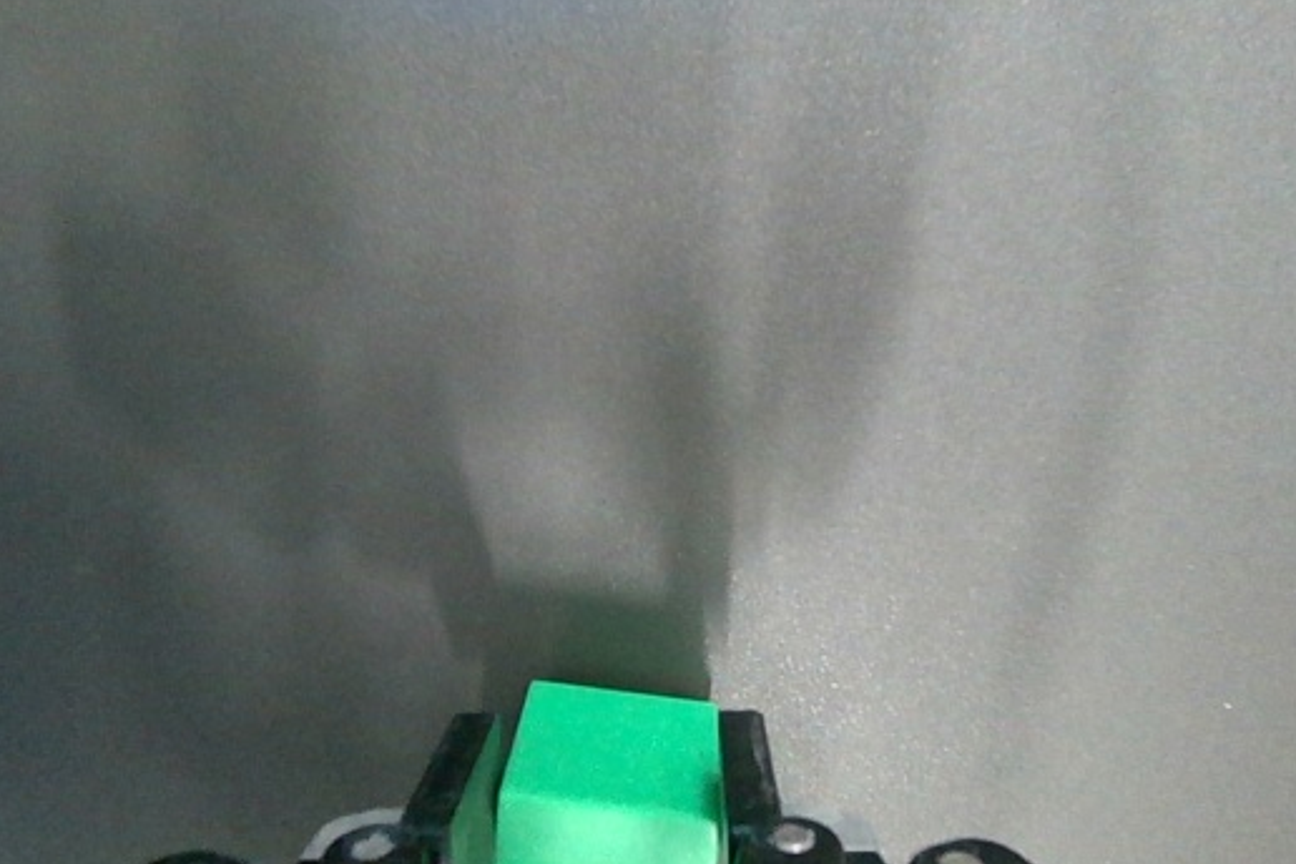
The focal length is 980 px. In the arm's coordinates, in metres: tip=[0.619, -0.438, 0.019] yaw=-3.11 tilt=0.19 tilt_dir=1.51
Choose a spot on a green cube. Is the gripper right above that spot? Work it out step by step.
Green cube: at (609, 815)
Spot straight below the gripper: (609, 810)
Error right in the picture ≈ 0.002 m
Error up in the picture ≈ 0.014 m
Picture right, in the arm's axes = (cos(yaw), sin(yaw)) = (cos(-3.11), sin(-3.11)) = (-1.000, -0.032)
Picture up, in the arm's axes = (-sin(yaw), cos(yaw)) = (0.032, -1.000)
Move = error right * picture right + error up * picture up = 0.002 * (-1.000, -0.032) + 0.014 * (0.032, -1.000) = (-0.002, -0.014) m
Target = tip + move = (0.619, -0.438) + (-0.002, -0.014) = (0.617, -0.452) m
Length of the move = sqrt((-0.002)^2 + (-0.014)^2) = 0.014 m
Lined up (within 0.02 m)? 0.014 < 0.02, so yes
